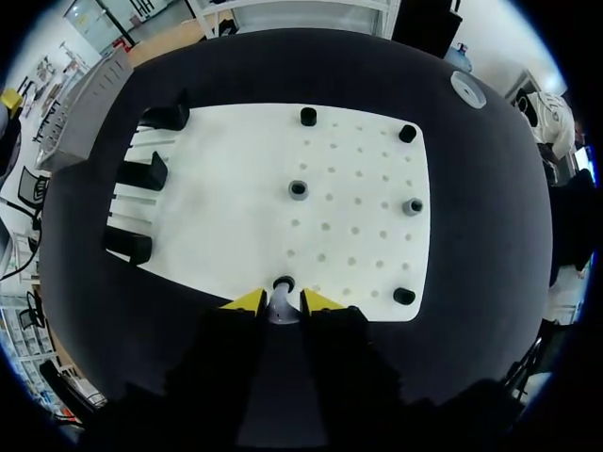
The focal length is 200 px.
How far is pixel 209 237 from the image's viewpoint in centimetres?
13.4

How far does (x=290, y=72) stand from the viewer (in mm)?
163

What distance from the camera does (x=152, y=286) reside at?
137 mm

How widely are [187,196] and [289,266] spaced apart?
94 mm

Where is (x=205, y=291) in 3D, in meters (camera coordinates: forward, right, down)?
(0.129, -0.061, 0.052)

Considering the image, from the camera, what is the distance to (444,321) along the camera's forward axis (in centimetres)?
11.0

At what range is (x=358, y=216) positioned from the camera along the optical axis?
127 mm

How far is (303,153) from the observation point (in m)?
0.138

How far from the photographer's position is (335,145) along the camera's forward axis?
0.137 meters

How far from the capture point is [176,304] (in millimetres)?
133

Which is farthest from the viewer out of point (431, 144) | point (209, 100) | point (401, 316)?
point (209, 100)

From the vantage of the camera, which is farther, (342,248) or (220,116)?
(220,116)

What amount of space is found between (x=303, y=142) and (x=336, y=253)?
3.25 inches

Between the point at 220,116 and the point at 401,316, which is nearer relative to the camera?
the point at 401,316

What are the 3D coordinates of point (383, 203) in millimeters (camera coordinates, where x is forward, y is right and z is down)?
(127, 65, -11)

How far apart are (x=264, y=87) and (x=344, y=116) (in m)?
0.085

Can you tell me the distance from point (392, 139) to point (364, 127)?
0.081ft

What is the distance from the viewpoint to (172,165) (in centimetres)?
14.8

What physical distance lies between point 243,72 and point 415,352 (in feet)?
1.032

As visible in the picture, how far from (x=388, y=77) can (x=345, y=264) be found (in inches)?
7.76

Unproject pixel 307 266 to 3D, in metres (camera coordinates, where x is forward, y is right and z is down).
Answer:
(0.125, 0.011, 0.030)

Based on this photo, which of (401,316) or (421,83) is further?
(421,83)

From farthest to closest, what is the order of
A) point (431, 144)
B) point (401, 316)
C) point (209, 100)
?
point (209, 100)
point (431, 144)
point (401, 316)
